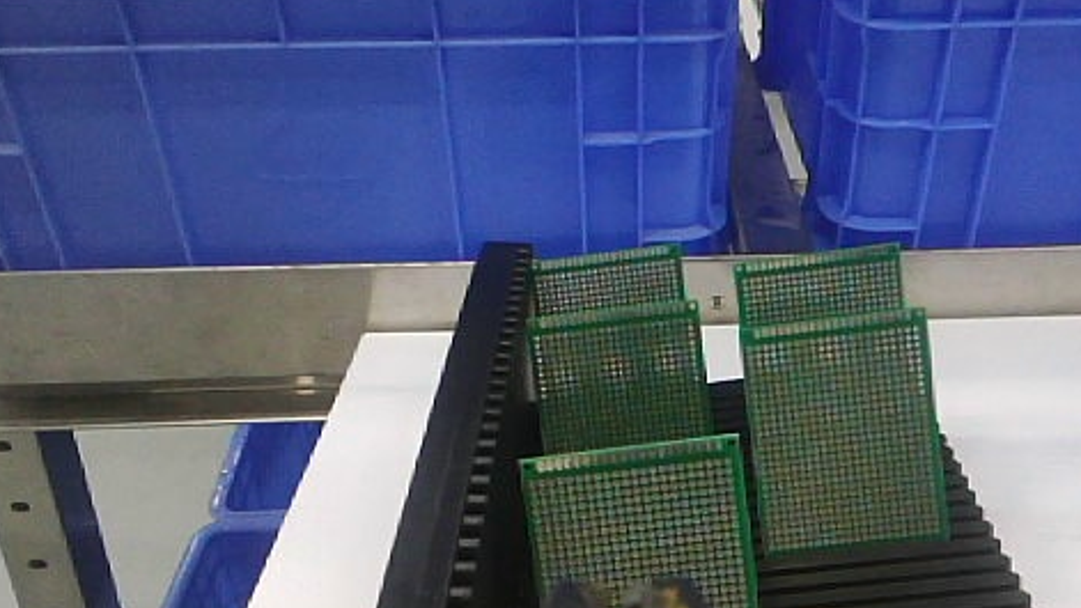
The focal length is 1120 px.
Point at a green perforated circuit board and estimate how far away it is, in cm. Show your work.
Pixel: (627, 517)
Opposite edges: (538, 576), (750, 551)
Size in pixels = √((750 − 538)² + (576 − 551)²) = 213 px
Physical size ≈ 5.8 cm
Depth = focal length × physical size / size in pixels = 1120 × 5.8 / 213 = 30.5 cm
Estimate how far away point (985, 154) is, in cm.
55.8
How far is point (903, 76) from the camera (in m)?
0.535
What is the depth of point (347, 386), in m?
0.540
